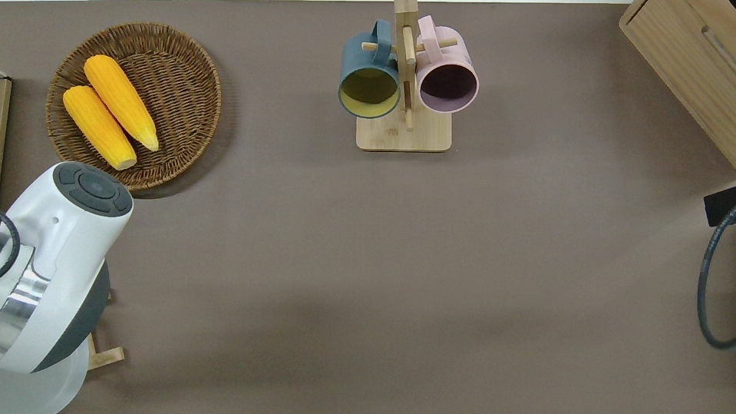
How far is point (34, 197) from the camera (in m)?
0.447
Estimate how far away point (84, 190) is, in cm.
45.6
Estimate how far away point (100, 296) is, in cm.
46.1
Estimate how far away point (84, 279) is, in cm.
44.4
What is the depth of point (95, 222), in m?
0.454
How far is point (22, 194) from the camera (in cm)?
46.1
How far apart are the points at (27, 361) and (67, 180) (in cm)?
14.7
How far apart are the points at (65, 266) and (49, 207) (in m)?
0.053
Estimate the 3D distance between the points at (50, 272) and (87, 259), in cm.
2.9
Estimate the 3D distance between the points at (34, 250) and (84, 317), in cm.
6.7
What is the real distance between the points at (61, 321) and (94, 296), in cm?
3.6
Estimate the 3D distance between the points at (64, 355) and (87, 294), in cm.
5.1
